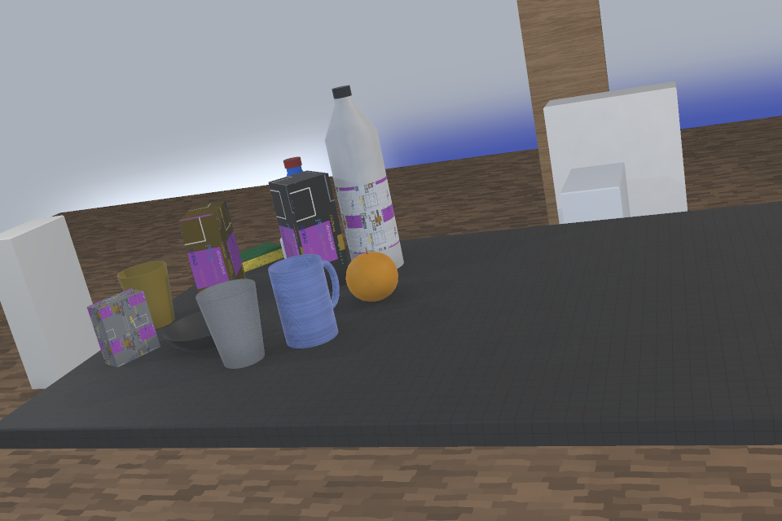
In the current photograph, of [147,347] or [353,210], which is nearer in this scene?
[147,347]

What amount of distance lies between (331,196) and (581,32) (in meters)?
2.49

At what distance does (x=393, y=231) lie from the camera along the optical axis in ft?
4.42

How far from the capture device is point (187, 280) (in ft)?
13.70

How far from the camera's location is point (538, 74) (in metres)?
3.56

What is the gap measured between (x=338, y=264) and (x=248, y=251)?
313mm

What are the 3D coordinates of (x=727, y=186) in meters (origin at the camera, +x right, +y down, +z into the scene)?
(1.618, -0.355, 3.867)

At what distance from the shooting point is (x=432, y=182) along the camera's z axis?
5.28 m

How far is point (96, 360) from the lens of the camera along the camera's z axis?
121.9 cm

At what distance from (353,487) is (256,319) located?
41.99 inches

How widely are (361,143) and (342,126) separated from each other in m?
0.04

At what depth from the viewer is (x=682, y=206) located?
2.79 metres

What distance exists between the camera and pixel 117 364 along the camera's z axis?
1.17m

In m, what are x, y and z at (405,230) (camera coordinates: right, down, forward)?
(0.076, -0.158, 4.263)

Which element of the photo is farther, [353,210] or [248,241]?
[248,241]

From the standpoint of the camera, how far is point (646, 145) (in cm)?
275.5

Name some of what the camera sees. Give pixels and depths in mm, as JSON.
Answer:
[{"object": "sponge", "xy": [261, 256], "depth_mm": 1537}, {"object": "cup", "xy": [151, 289], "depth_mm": 1282}]

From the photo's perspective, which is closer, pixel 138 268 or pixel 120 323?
pixel 120 323
